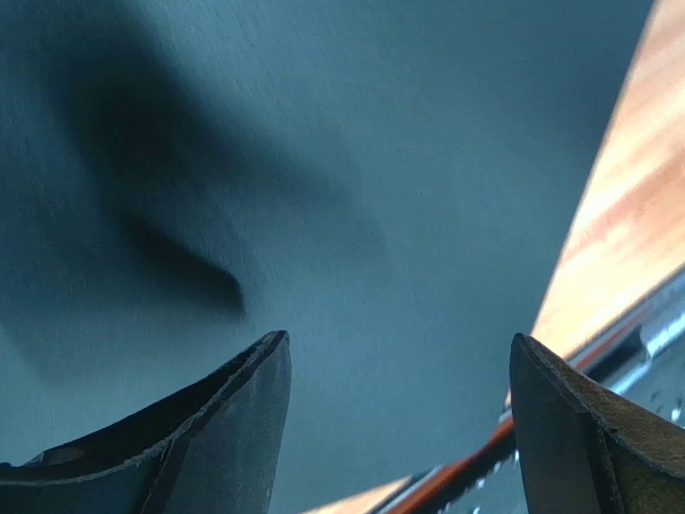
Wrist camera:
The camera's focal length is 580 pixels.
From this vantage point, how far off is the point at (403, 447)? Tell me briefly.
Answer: Relative to the camera, the point at (403, 447) sits at a depth of 22.4 cm.
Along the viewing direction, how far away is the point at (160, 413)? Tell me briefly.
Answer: From where the picture was taken, the point at (160, 413) is about 9.4 cm away.
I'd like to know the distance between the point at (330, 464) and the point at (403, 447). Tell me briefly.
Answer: distance from the point at (330, 464) to the point at (403, 447) is roughly 3.3 cm
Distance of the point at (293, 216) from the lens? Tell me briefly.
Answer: The point at (293, 216) lies at roughly 15.1 cm from the camera.
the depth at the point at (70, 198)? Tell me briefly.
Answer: From the viewpoint of this photo, the point at (70, 198) is 12.5 cm away.
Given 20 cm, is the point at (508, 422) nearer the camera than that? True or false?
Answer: false
